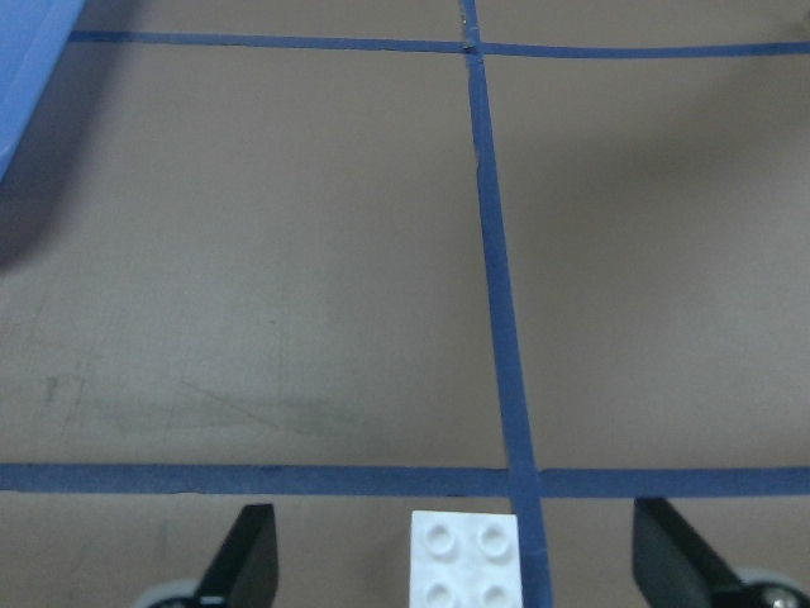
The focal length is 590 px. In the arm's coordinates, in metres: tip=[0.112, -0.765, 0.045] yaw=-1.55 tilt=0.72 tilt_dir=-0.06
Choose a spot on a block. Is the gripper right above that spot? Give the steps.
Block: pixel (465, 556)
Spot straight below the gripper: (444, 531)
Error right in the image ≈ 0.006 m
Error up in the image ≈ -0.006 m
Image right, in the arm's axes = (cos(yaw), sin(yaw)) = (cos(-1.55), sin(-1.55)) = (0.021, -1.000)
Image up, in the arm's axes = (-sin(yaw), cos(yaw)) = (1.000, 0.021)
Move = error right * image right + error up * image up = 0.006 * (0.021, -1.000) + (-0.006) * (1.000, 0.021) = (-0.006, -0.006) m
New position = tip + move = (0.112, -0.765) + (-0.006, -0.006) = (0.106, -0.771) m
Length of the move = sqrt((-0.006)^2 + (-0.006)^2) = 0.008 m
Lined up (within 0.02 m)? 0.008 < 0.02, so yes
